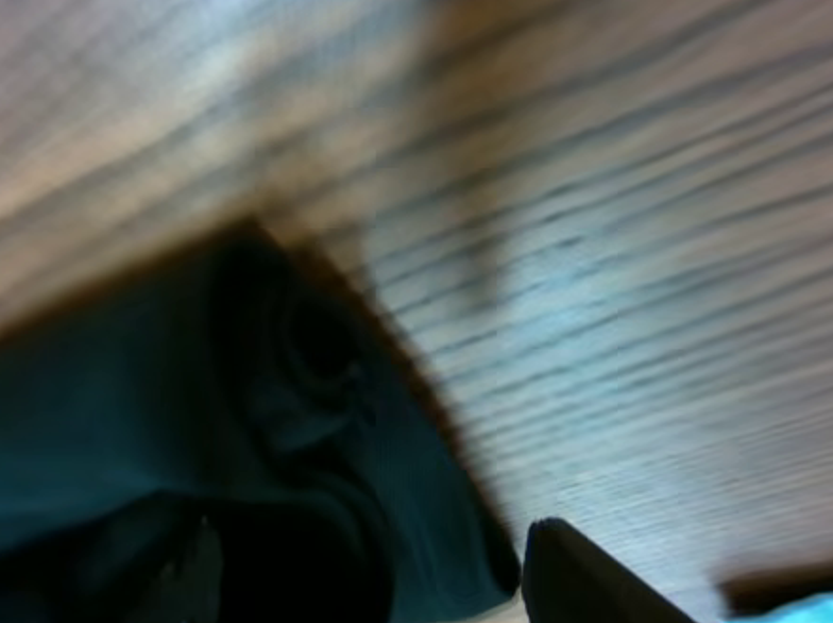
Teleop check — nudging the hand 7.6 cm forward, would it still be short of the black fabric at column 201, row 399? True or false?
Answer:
False
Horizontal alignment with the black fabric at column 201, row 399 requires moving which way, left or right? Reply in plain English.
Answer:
To line up with the black fabric at column 201, row 399, the gripper must shift left.
